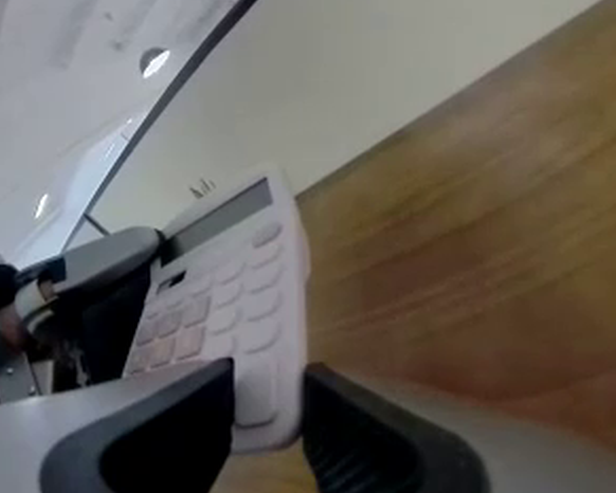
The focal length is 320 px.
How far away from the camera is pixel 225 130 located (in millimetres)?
456

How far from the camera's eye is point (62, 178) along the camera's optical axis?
146.50 inches

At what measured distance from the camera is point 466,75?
0.35 meters

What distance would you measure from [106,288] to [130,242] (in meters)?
0.03

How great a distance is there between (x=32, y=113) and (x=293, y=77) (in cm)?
457.8

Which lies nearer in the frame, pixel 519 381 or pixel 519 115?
pixel 519 381

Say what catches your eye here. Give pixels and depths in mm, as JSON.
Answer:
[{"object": "calculator", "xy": [227, 288], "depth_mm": 138}]

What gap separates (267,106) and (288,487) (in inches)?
16.81

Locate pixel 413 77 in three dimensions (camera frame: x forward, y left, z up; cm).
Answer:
(36.2, -13.8, 20.9)

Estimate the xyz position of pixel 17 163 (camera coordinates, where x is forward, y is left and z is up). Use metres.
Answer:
(3.068, 3.745, 0.971)

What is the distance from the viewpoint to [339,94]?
392 mm

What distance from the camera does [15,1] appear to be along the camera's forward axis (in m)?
1.88

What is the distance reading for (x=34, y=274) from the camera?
163 mm

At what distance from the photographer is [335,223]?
375 mm

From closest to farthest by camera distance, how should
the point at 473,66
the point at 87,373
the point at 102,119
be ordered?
the point at 87,373, the point at 473,66, the point at 102,119

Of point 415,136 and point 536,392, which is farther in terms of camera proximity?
point 415,136

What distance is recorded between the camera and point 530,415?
0.426ft

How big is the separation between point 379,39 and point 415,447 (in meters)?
0.40
